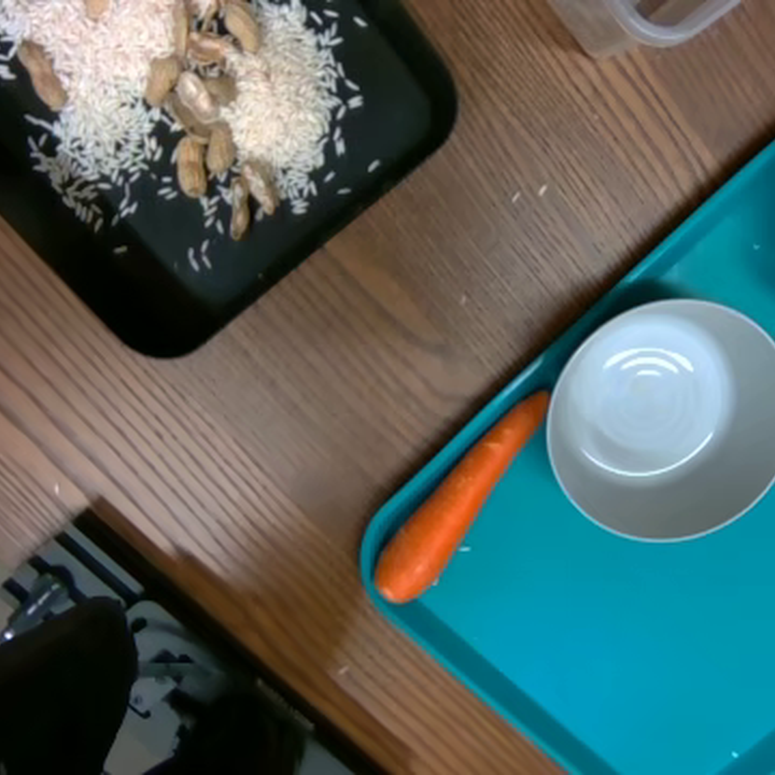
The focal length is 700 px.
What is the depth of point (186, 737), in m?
0.349
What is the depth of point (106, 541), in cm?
37.2
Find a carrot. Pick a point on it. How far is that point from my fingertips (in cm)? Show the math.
Where the fingertips would meet: pixel (460, 637), depth ≈ 9.5 cm
Carrot: pixel (418, 552), depth ≈ 36.0 cm
Forward = object depth - fingertip depth = 36.0 - 9.5 = 26.5 cm
Right of the fingertips ≈ -2.4 cm
Down from the fingertips ≈ 5.0 cm
Total distance = sqrt(forward^2 + right^2 + down^2) = sqrt(26.5^2 + (-2.4)^2 + 5.0^2) = 27.1 cm
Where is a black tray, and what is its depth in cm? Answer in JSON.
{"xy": [166, 302], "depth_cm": 34.4}
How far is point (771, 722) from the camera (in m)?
0.437
